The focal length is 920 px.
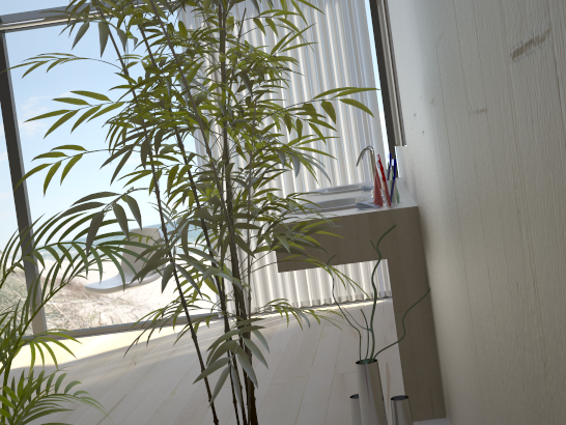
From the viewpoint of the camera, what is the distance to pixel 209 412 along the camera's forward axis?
3.88 meters

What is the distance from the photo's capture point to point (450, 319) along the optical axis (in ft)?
6.93

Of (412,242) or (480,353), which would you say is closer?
(480,353)

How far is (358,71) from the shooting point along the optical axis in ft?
18.8

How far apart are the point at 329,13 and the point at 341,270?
163cm

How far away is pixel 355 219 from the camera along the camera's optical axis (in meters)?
3.30

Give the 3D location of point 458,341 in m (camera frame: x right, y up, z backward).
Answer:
(0.37, -0.27, -1.90)

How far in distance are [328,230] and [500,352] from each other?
2224 mm

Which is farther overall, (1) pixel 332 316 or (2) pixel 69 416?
(1) pixel 332 316

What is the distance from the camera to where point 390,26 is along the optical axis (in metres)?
3.81

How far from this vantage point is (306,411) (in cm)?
368

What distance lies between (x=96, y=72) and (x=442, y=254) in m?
14.7

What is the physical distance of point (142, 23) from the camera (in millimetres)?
2088

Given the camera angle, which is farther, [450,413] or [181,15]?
[181,15]

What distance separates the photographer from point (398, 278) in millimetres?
3305

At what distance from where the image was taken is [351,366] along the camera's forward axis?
4.29 metres

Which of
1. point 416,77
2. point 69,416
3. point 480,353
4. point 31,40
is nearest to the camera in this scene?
point 480,353

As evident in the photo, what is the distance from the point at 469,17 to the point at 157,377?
3.92m

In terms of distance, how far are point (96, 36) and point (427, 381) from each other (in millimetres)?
13798

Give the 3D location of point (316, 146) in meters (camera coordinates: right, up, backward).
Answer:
(0.21, 0.42, -5.79)

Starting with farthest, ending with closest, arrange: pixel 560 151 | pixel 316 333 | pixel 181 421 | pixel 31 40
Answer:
1. pixel 31 40
2. pixel 316 333
3. pixel 181 421
4. pixel 560 151

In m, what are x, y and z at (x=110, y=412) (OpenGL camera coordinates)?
(-0.75, -0.87, -4.11)

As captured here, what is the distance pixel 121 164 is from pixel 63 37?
14.8 metres
